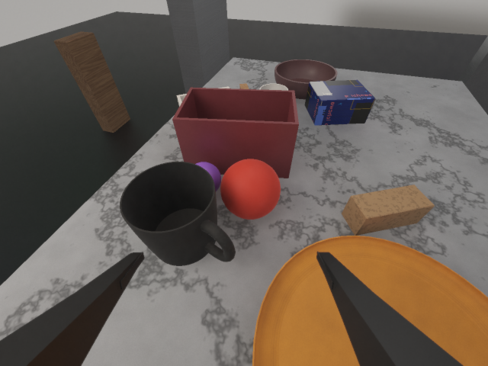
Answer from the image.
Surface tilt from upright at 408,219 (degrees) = 0°
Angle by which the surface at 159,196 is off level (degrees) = 86°
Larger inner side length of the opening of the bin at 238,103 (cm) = 13 cm
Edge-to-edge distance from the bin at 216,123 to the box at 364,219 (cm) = 8 cm
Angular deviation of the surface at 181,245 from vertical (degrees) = 3°
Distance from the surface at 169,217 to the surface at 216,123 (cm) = 12 cm
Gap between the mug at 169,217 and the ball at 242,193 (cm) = 1 cm
